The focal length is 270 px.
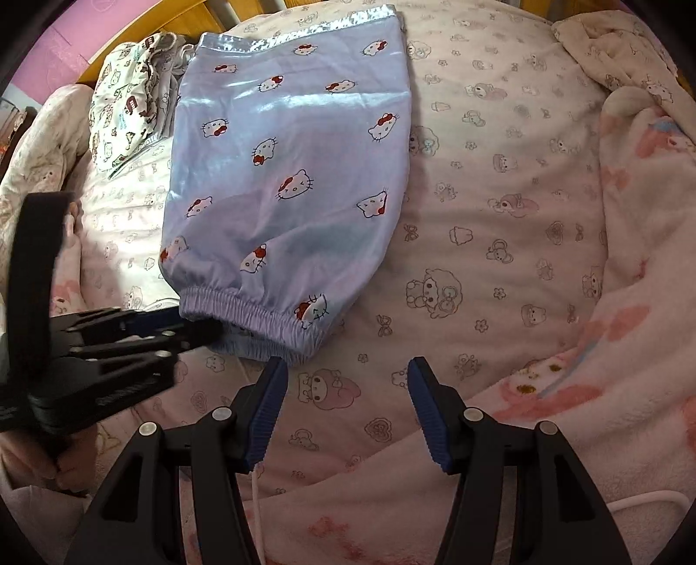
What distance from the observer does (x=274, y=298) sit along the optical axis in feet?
0.597

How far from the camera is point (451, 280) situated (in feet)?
0.635

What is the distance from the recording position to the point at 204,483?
0.045 meters

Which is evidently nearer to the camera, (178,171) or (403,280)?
(403,280)

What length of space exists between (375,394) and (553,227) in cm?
21.2

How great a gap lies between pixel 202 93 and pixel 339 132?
196 millimetres

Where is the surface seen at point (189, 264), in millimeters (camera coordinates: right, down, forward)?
(-122, -21, 181)

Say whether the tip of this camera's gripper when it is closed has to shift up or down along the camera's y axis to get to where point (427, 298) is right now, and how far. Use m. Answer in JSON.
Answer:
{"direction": "up", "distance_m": 0.032}

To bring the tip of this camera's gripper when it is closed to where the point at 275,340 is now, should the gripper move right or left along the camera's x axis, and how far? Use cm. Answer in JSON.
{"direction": "left", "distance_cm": 5.0}

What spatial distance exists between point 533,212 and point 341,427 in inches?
9.58

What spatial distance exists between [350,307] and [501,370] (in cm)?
13.0

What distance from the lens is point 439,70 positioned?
0.652ft

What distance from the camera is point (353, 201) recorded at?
202 millimetres

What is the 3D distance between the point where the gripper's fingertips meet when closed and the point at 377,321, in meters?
0.075

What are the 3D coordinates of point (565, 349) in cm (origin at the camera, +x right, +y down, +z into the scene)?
(18.4, 4.9, 16.7)

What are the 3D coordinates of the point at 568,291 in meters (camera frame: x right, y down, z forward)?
(0.191, 0.000, 0.173)

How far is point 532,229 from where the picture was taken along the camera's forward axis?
0.609 ft

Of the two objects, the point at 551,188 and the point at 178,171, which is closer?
the point at 551,188

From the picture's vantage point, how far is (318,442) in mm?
192

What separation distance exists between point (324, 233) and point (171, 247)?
5.07 inches

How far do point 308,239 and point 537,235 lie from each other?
0.626 feet

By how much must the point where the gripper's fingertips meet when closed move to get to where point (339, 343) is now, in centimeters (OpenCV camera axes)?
(-0.7, 0.3, 7.3)

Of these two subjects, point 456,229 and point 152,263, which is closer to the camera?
point 456,229

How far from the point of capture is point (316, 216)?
0.200 metres

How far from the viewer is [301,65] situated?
224 mm
